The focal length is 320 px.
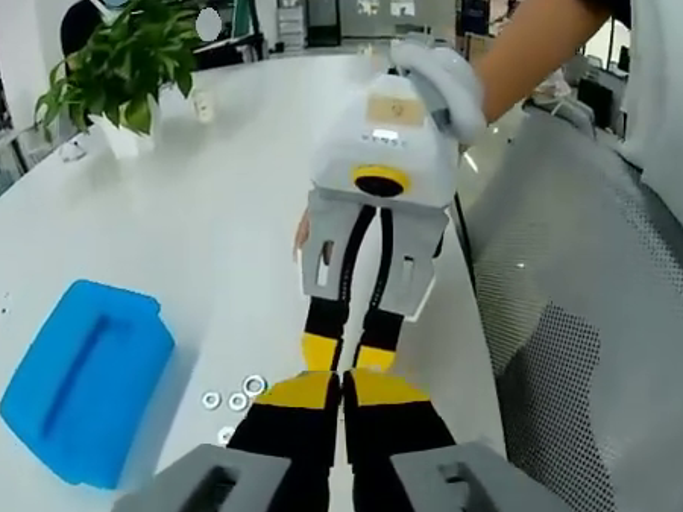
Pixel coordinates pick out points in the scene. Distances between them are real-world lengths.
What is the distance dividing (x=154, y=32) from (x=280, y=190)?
1.415 feet

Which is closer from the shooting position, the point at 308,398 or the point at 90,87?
the point at 308,398

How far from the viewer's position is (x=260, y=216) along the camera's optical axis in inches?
15.18

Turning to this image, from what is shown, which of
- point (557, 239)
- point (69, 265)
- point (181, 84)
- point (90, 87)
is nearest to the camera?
point (557, 239)

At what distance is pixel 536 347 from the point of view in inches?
9.27

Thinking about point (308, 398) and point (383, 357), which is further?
point (383, 357)

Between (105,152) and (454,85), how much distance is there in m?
0.841

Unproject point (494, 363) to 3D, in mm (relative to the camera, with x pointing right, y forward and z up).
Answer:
(137, 255, -100)

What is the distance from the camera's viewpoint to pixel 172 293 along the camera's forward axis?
29.4 cm

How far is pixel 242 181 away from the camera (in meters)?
0.454

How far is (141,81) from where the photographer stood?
438 millimetres

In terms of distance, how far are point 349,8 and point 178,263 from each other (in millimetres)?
6428

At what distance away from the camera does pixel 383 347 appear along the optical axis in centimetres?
17.6

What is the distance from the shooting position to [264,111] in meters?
0.710

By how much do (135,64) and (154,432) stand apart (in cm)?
55.2

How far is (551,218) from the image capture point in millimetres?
246

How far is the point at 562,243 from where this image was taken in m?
0.236

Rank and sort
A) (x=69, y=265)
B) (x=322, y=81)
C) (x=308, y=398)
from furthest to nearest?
(x=322, y=81) → (x=69, y=265) → (x=308, y=398)

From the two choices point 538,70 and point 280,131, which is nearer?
point 538,70

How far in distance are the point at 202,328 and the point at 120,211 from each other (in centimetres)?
29.5

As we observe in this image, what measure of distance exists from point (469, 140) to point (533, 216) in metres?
0.180

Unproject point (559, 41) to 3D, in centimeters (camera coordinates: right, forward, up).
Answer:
(18.6, 17.6, 17.3)

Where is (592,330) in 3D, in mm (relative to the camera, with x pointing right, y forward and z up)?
(203, 197, -66)
